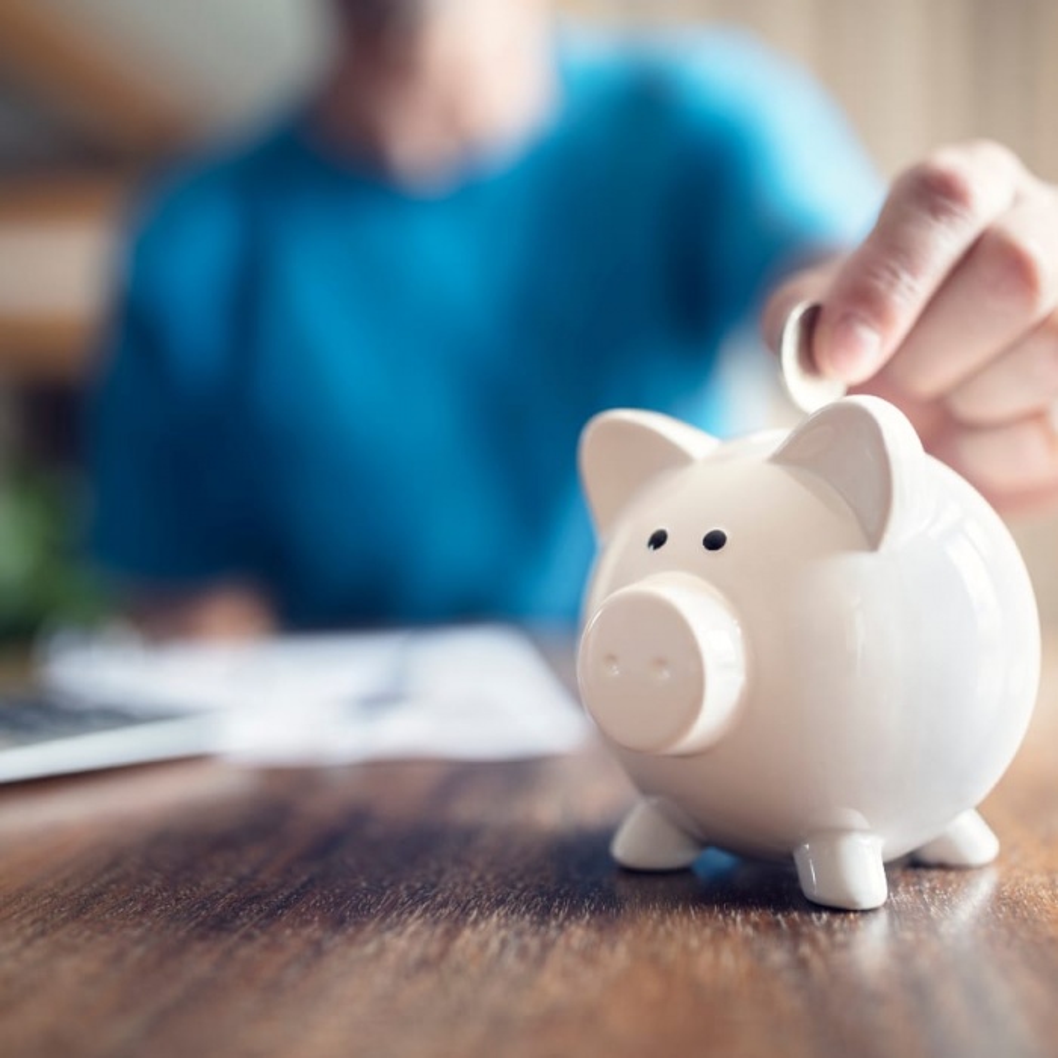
Would the piggy bank @ <800, 647> make it through a 2 in-wide passage?
Nope
Where along the depth axis is the blue t-shirt @ <446, 336>, counting from the camera?
About 41.6 in
Estimate how far from the lens the piggy bank @ <800, 647> is.
About 16.3 in
